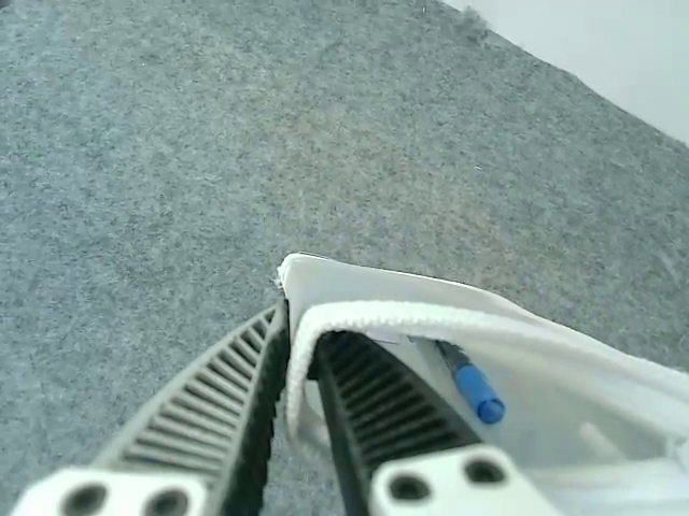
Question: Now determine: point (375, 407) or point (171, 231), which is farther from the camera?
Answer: point (171, 231)

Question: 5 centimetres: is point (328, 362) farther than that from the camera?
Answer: yes

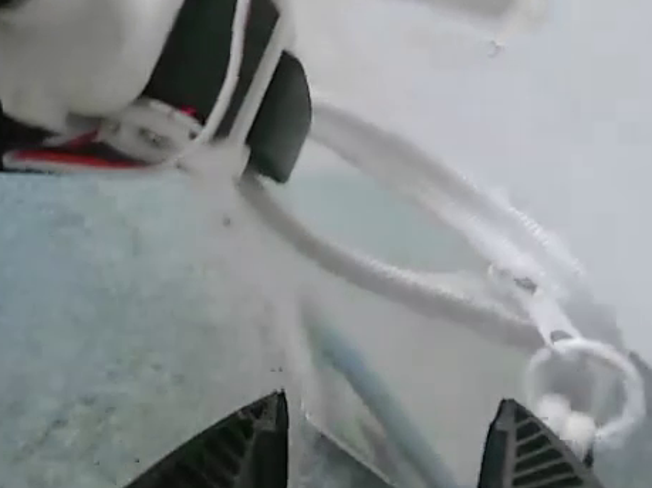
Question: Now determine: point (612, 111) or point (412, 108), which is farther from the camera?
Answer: point (412, 108)

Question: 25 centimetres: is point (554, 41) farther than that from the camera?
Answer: yes

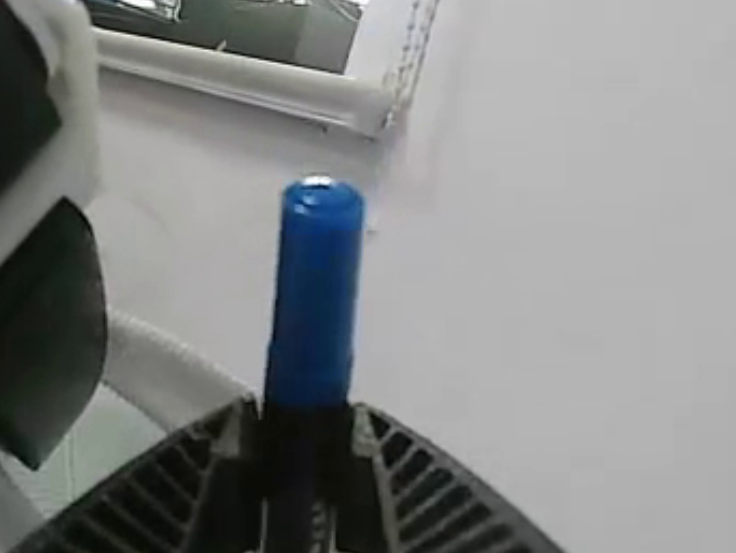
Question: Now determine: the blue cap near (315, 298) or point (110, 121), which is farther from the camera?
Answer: point (110, 121)

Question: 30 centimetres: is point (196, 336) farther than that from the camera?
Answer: yes

